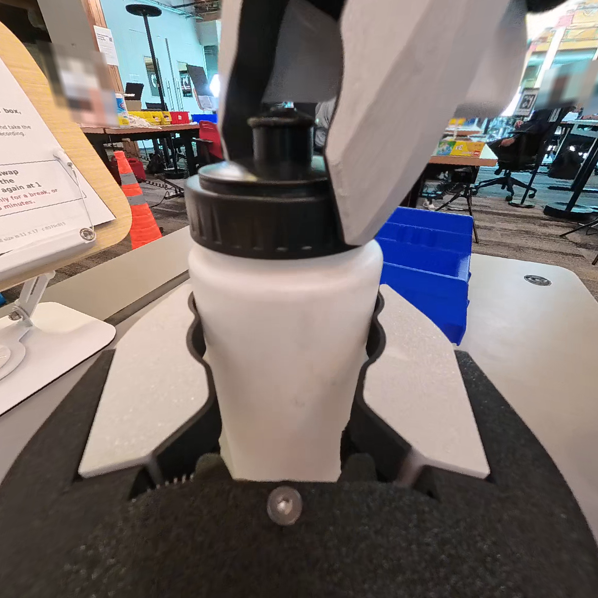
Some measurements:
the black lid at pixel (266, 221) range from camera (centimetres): 7
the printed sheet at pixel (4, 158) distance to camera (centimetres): 24
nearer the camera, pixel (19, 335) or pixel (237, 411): pixel (237, 411)
